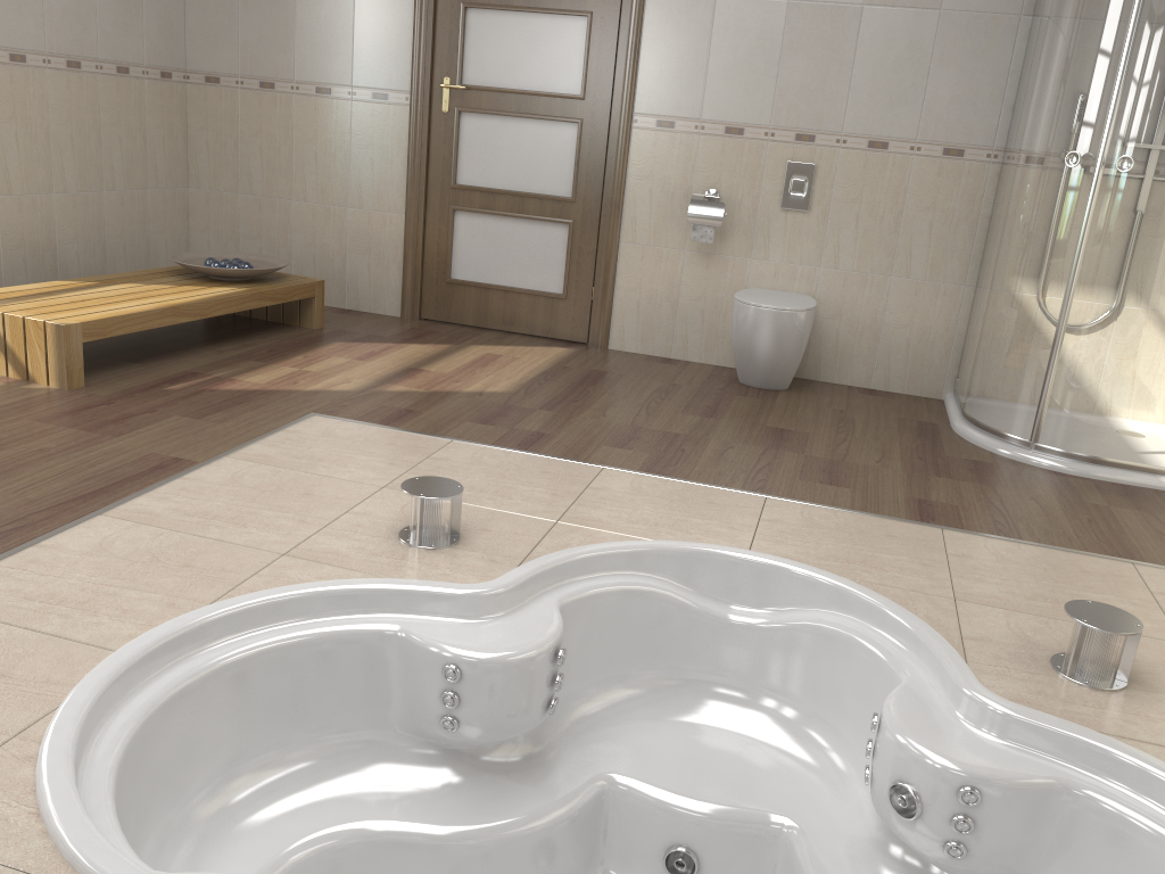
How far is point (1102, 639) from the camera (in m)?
2.038
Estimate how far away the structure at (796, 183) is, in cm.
435.6
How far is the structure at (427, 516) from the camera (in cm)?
244.9
